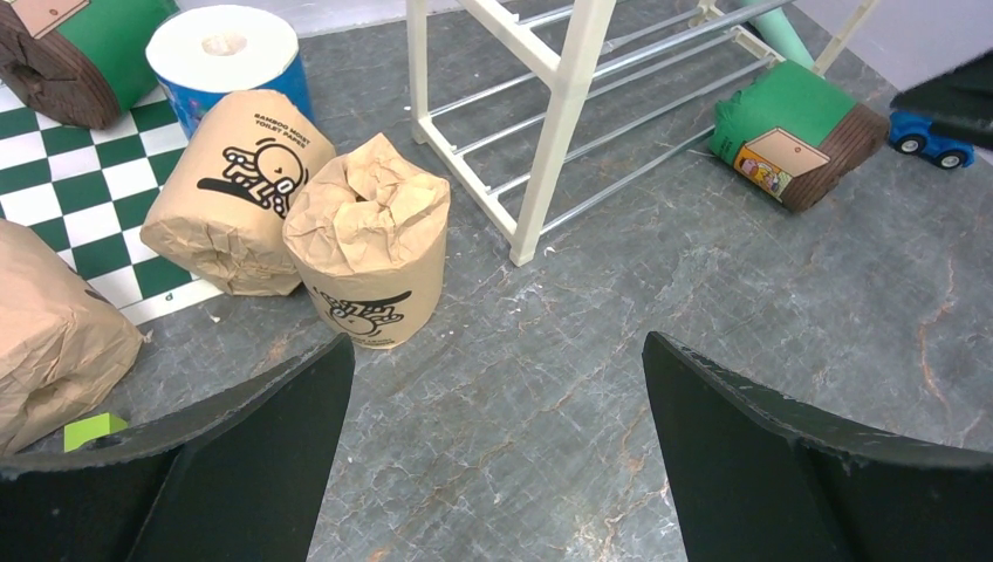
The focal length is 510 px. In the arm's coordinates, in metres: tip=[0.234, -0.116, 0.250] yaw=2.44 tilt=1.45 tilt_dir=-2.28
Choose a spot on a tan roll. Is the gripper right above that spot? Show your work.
Tan roll: at (257, 152)
Spot straight below the gripper: (466, 495)
Gap right in the picture ≈ -0.158 m
Gap up in the picture ≈ 0.201 m
Picture right, in the arm's axes = (cos(yaw), sin(yaw)) = (cos(2.44), sin(2.44)) = (-0.764, 0.645)
Picture up, in the arm's axes = (-sin(yaw), cos(yaw)) = (-0.645, -0.764)
Move = gap right * picture right + gap up * picture up = -0.158 * (-0.764, 0.645) + 0.201 * (-0.645, -0.764) = (-0.009, -0.255) m
New position = tip + move = (0.234, -0.116) + (-0.009, -0.255) = (0.225, -0.371) m
Length of the move = sqrt((-0.009)^2 + (-0.255)^2) = 0.255 m
Lined up (within 0.02 m)? 0.255 >= 0.02, so no
